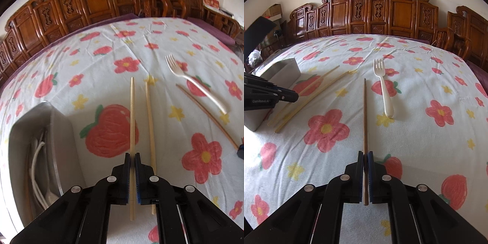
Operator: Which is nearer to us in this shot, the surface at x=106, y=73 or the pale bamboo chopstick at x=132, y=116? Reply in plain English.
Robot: Closer: the pale bamboo chopstick at x=132, y=116
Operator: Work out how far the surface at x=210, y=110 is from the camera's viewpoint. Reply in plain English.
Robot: That's 14.5 cm.
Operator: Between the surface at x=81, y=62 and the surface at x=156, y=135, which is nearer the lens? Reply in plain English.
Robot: Going with the surface at x=156, y=135.
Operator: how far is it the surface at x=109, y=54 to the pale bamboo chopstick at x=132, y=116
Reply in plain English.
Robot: That's roughly 17.9 cm.
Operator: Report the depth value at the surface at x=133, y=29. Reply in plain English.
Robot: About 29.9 cm.
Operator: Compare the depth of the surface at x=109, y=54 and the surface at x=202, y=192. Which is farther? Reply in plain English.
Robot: The farther one is the surface at x=109, y=54.
